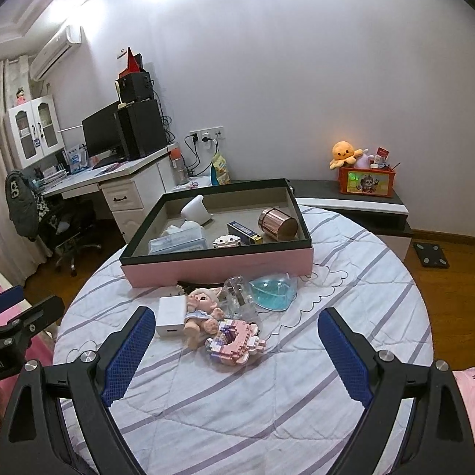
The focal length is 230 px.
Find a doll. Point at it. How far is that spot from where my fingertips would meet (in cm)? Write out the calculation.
Where the fingertips would meet: at (236, 311), depth ≈ 12.9 cm
Doll: at (203, 311), depth ≈ 25.0 cm
Forward = object depth - fingertip depth = 25.0 - 12.9 = 12.1 cm
Right of the fingertips ≈ -3.7 cm
Down from the fingertips ≈ 3.4 cm
Straight-line distance = √(forward² + right² + down²) = √(12.1² + (-3.7)² + 3.4²) = 13.1 cm
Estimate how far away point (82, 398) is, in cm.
4.7
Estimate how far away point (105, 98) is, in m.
1.353
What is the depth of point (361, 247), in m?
0.325
